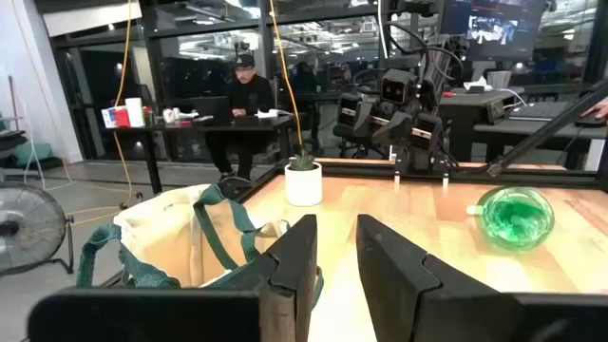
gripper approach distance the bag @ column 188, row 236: 18 centimeters
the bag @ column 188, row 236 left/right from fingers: left by 13 centimeters
